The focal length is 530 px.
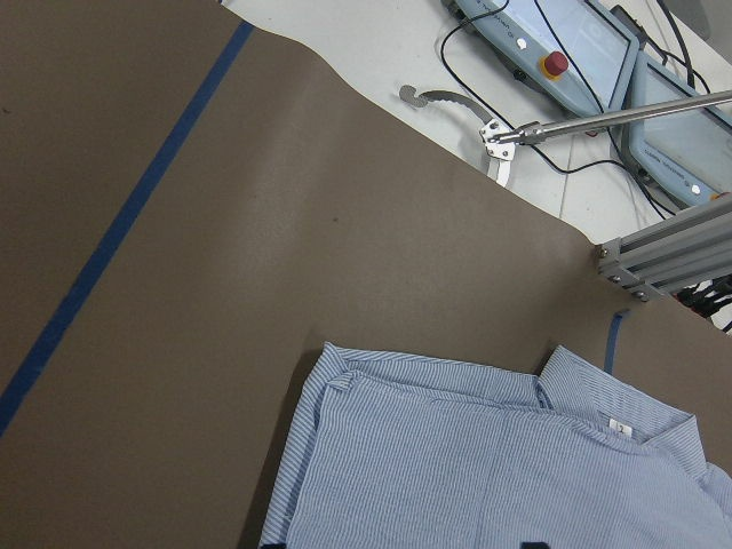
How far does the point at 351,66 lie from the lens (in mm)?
581

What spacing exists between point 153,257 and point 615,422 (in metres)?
0.393

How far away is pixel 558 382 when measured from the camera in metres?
0.428

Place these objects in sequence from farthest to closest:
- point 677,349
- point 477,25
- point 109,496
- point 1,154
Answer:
point 477,25 → point 677,349 → point 1,154 → point 109,496

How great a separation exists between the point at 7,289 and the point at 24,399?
5.9 centimetres

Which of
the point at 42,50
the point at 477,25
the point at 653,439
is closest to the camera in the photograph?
the point at 42,50

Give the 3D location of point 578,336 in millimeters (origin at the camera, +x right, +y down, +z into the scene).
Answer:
(185, 52, 466)

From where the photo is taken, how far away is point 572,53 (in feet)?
2.377

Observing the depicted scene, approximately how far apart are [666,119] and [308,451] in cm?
74.6

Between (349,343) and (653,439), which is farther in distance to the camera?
(653,439)

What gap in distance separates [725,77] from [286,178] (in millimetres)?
1003

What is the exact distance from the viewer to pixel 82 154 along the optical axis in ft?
1.049

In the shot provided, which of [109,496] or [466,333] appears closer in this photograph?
[109,496]

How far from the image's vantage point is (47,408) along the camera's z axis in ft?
0.899

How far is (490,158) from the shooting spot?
619 mm

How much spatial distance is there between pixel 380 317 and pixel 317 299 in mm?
49

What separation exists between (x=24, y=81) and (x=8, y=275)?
0.121 m

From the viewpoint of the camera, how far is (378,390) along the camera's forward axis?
1.176 feet

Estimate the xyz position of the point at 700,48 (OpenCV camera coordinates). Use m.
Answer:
(0.619, -0.425, 0.980)

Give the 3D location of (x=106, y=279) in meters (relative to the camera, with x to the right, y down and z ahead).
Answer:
(-0.149, 0.001, 0.305)

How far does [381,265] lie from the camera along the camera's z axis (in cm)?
39.4

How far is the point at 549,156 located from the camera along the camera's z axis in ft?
2.267
